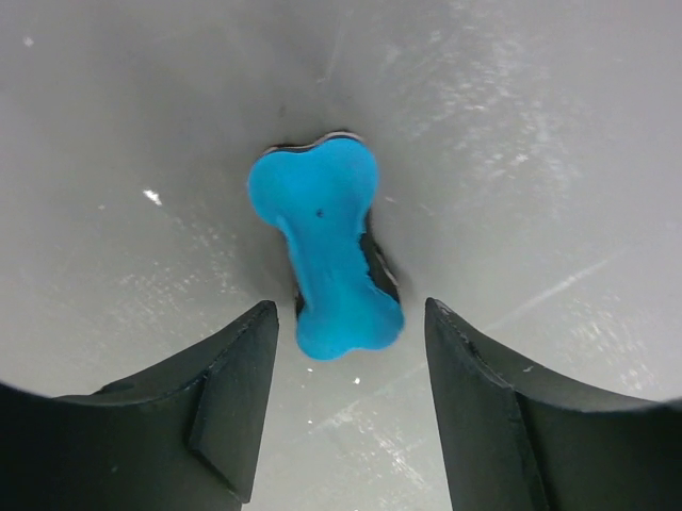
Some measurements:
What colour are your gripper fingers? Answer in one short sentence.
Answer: My gripper fingers are black.
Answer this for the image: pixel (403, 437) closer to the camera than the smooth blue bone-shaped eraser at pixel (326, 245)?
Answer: no
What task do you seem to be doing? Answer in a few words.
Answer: Picking up a small object
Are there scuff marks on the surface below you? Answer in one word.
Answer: Yes
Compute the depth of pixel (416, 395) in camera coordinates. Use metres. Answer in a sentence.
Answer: The camera depth at pixel (416, 395) is 0.183 m.
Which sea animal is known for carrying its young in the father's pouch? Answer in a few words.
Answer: The seahorse
